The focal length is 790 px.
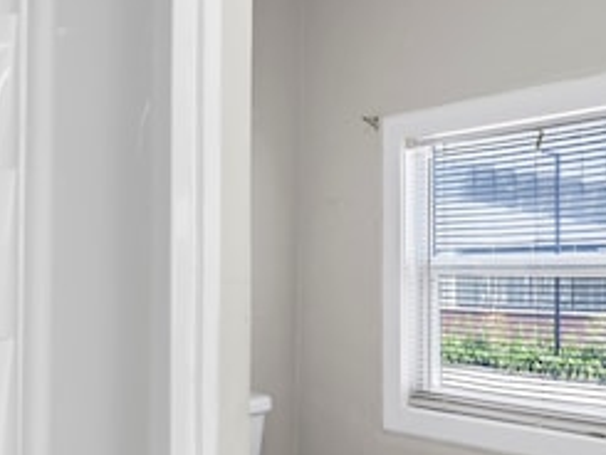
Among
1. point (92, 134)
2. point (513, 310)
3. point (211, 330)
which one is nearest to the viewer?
point (211, 330)

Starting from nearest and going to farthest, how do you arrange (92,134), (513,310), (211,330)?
1. (211,330)
2. (92,134)
3. (513,310)

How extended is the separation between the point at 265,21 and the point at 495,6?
2.66 feet

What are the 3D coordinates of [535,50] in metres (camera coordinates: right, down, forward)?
(0.63, -0.48, 2.45)

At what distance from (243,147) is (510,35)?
1473mm

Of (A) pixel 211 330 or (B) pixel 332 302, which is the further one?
(B) pixel 332 302

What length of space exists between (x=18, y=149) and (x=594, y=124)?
1.60 meters

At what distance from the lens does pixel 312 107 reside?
3.02m

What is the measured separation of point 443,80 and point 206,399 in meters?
1.73

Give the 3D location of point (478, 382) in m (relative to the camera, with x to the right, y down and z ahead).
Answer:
(0.55, 0.50, 2.61)

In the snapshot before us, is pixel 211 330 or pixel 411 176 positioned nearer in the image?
pixel 211 330

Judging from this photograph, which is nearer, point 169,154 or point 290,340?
point 169,154

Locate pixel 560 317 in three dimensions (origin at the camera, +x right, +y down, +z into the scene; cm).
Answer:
(74, 28, 246)

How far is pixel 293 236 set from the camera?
299 centimetres

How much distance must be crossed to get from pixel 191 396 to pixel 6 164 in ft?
2.48

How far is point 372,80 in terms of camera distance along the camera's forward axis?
2.84 m

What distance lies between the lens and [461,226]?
2.69 meters

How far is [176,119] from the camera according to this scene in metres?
1.17

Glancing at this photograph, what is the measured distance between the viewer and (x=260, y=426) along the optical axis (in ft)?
8.35

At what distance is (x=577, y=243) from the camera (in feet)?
7.96

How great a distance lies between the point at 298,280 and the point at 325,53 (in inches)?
32.7

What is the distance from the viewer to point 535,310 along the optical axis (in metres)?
2.52

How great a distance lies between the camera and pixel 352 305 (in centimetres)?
282
